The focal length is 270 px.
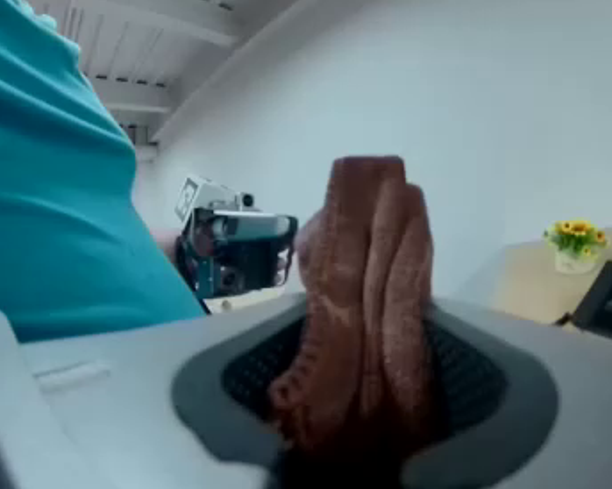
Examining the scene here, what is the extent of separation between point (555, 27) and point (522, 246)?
104.0 cm

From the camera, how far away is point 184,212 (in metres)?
0.350

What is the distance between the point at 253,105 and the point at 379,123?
1182mm

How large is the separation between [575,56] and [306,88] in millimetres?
1580

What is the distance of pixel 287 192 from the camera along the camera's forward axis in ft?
6.448

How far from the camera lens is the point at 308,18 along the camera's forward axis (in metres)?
1.457

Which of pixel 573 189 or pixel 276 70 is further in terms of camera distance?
pixel 276 70

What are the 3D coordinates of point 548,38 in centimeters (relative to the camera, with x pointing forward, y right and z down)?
(63.4, 104.9, -85.6)

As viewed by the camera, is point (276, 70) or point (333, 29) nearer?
point (333, 29)

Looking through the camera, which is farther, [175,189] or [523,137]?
[175,189]

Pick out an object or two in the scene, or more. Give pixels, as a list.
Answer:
- folded brown cloth (360, 294)

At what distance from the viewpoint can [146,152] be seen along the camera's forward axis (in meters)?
3.645

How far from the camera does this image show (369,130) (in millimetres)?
1396

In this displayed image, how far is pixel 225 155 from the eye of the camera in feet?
7.953

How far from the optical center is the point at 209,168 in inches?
104.71

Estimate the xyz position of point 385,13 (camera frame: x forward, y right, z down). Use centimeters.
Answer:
(110.3, 40.1, -129.2)

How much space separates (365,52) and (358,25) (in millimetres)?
199

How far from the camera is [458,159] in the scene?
3.646ft
